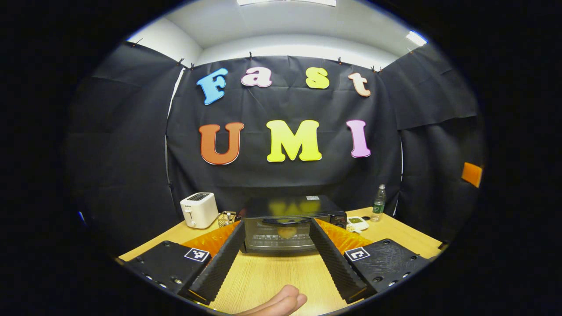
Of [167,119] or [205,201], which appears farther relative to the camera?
[167,119]

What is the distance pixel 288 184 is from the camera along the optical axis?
795 millimetres

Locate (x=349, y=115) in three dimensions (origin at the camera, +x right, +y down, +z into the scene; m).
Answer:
(0.469, -0.345, 0.807)

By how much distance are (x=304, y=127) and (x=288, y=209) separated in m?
0.56

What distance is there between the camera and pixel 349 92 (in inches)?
31.25

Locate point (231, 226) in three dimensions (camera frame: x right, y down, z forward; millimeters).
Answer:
(-49, 77, 124)

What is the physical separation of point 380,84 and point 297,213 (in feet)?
4.00

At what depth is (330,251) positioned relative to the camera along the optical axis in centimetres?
8.0

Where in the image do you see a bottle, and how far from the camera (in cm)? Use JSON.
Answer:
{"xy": [379, 202], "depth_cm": 47.9}

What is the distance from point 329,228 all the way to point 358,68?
51.58 inches

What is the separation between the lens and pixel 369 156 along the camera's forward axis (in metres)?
0.80

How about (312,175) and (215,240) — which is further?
(312,175)

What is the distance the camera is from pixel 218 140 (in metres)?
0.78

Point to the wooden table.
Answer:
(272,281)

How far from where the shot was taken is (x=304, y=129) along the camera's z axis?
0.80 metres

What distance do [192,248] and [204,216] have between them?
56.0cm

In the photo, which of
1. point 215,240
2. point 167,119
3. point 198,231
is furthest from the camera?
point 167,119

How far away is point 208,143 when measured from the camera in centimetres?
78.0

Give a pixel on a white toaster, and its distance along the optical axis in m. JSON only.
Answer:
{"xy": [199, 210], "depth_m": 0.487}

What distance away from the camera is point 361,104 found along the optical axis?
79.9 centimetres
